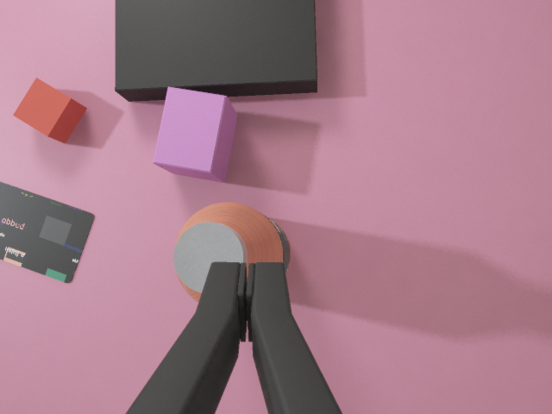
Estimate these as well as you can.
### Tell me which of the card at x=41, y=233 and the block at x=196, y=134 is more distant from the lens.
the card

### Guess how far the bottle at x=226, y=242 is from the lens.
~8.4 inches

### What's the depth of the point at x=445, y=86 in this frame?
~14.1 inches

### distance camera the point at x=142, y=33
~13.9 inches

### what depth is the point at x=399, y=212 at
~14.0 inches

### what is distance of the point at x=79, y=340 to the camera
~14.4 inches

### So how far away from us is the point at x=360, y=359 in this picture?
~13.7 inches

